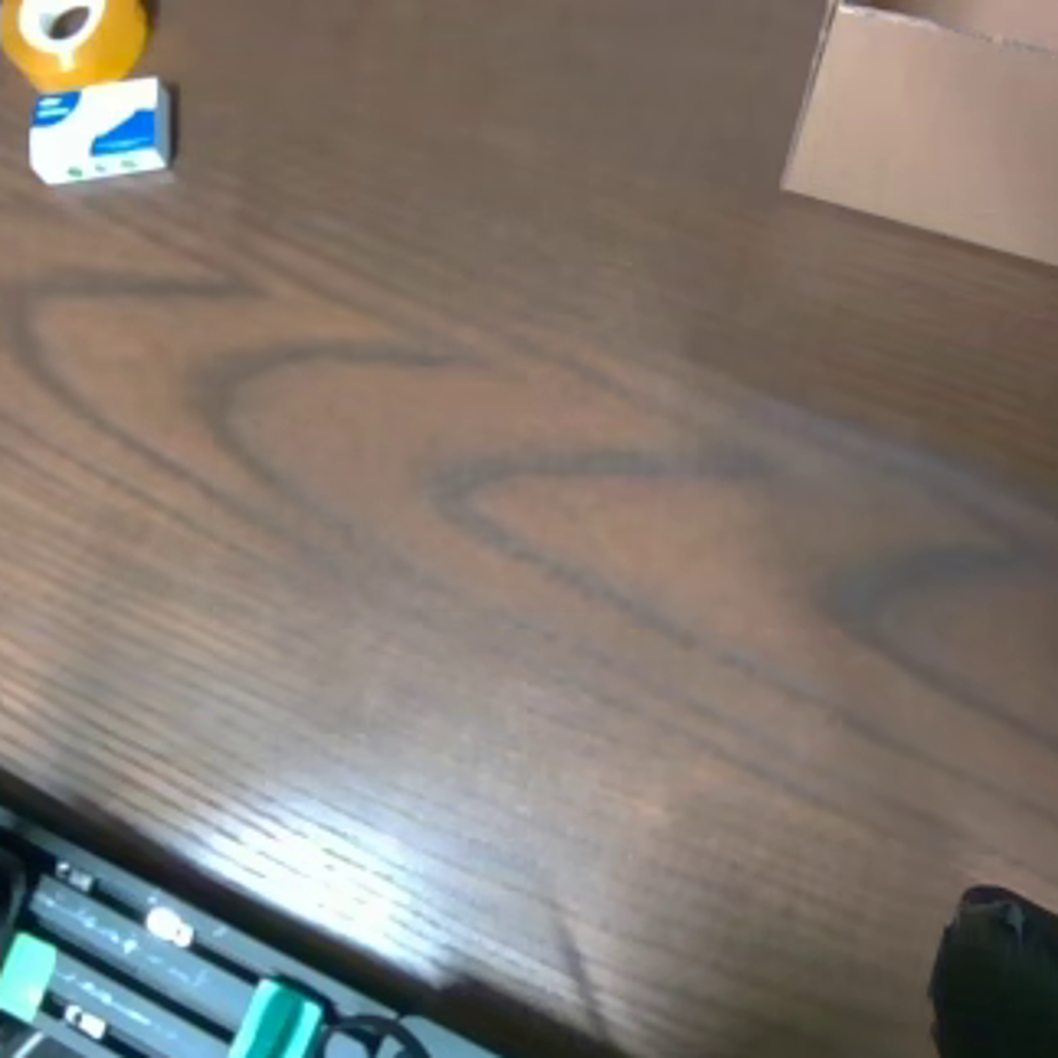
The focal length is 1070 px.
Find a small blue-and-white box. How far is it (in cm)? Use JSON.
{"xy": [99, 129], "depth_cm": 40.6}
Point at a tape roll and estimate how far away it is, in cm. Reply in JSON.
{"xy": [70, 63], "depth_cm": 41.3}
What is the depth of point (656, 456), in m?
0.36
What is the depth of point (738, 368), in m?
0.36
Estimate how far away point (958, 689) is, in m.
0.33
